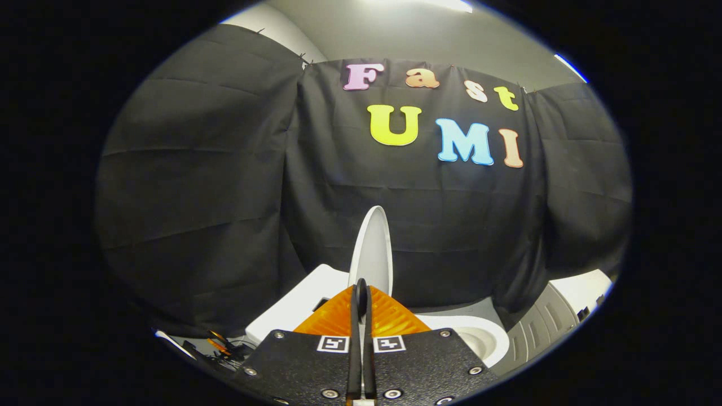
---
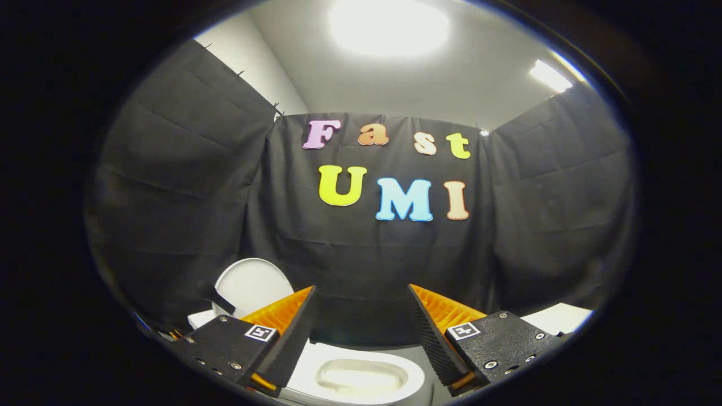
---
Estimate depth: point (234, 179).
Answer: 100.4 cm.
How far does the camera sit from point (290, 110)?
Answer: 226.7 cm.
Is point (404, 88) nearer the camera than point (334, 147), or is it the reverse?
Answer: Point (334, 147).
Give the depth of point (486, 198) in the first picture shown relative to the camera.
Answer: 94.1 cm.
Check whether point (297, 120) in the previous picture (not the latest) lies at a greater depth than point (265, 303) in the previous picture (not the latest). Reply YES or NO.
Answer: YES.
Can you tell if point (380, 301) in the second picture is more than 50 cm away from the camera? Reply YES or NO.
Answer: YES.
